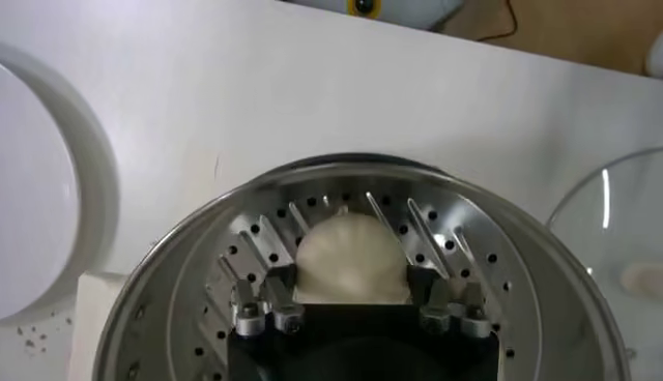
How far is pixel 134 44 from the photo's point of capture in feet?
1.201

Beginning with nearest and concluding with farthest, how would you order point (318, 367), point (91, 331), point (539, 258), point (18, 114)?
point (318, 367) < point (91, 331) < point (539, 258) < point (18, 114)

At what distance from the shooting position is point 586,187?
0.383 meters

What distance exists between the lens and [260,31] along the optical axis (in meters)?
0.364

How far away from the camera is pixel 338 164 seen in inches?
7.44

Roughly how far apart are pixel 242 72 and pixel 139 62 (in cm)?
11.4

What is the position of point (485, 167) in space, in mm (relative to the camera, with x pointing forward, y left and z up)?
(383, -170, 28)

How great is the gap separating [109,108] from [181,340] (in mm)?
277

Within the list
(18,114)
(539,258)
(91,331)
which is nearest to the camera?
(91,331)

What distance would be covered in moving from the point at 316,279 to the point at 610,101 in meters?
0.381

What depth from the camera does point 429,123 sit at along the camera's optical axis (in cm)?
37.7

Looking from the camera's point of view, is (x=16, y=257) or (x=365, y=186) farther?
(x=16, y=257)

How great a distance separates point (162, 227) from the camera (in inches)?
15.61

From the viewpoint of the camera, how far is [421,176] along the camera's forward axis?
0.172 metres

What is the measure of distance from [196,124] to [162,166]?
0.206 ft

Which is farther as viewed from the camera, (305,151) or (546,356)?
(305,151)

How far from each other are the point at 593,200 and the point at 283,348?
405 mm

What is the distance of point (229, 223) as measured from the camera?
0.245m

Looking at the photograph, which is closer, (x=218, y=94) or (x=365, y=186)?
(x=365, y=186)

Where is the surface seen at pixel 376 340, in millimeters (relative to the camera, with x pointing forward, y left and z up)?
(138, -17, -61)

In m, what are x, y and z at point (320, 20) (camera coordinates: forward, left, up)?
(0.363, 0.016, 0.184)

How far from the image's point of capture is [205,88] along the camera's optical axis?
1.223 feet

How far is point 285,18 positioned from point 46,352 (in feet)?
1.636
